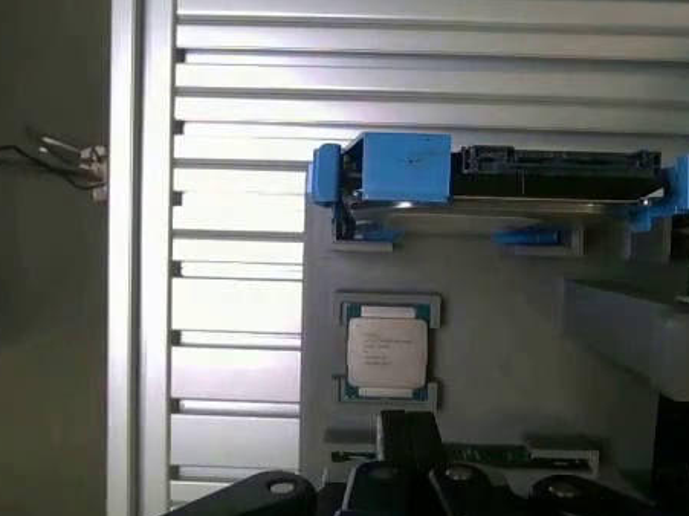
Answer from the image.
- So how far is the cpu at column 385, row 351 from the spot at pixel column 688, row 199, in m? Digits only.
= 0.180
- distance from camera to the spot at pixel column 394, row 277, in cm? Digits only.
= 32.9
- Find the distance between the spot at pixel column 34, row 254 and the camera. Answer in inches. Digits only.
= 46.5
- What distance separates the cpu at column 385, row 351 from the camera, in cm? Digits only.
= 31.7
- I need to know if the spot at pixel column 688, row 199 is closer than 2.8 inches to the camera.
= no
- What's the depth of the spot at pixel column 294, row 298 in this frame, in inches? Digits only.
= 13.3
